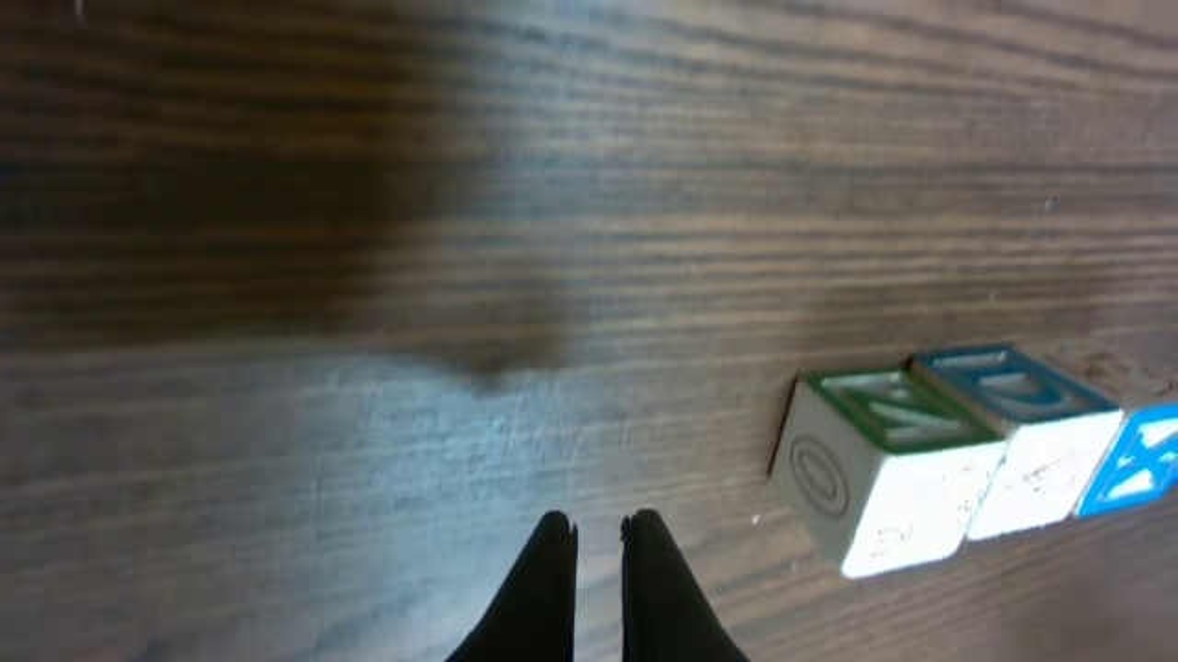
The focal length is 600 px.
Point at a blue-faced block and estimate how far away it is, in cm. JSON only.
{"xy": [1057, 420], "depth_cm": 11.9}
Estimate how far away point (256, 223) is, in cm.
8.7
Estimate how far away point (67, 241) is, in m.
0.081
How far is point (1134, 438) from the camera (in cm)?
12.8
